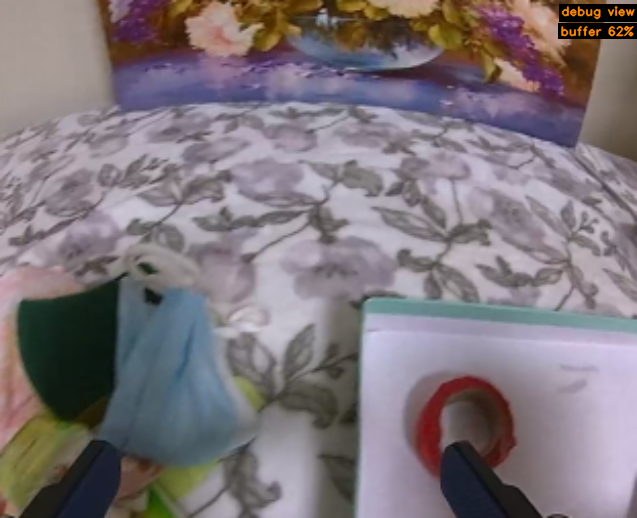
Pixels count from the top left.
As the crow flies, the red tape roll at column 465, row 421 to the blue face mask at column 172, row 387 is 0.157 meters.
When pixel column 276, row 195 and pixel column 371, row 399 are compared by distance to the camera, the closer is pixel column 371, row 399.
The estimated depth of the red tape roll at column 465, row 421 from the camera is 0.193 meters.
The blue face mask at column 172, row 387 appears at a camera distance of 0.150 meters.
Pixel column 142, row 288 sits 0.185 meters from the camera.
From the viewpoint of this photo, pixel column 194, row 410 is 0.154 meters away.
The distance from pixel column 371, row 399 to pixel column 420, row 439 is 0.037 meters.
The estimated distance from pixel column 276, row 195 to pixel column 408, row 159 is 0.135 meters.
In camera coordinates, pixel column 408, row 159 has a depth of 0.357 meters.
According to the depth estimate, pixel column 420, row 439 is 0.177 meters from the camera.
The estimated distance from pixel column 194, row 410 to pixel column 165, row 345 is 0.032 meters.
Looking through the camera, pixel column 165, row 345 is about 0.154 meters away.
